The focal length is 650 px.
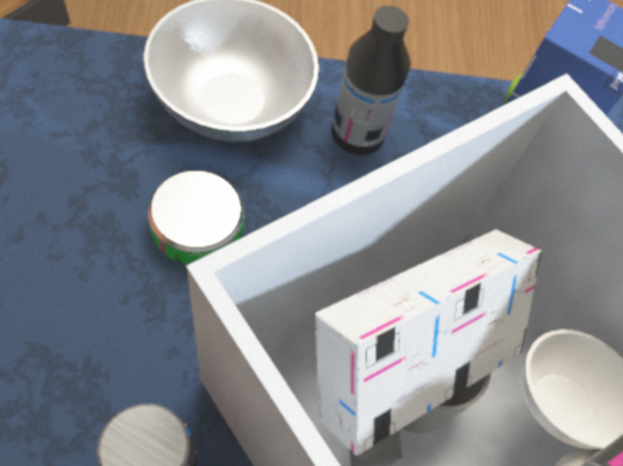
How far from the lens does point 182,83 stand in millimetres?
693

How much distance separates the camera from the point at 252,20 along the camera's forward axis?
708 millimetres

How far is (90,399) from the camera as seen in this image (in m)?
0.53

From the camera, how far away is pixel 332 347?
1.272 ft

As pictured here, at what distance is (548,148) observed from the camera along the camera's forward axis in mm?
500

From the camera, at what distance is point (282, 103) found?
69.7cm
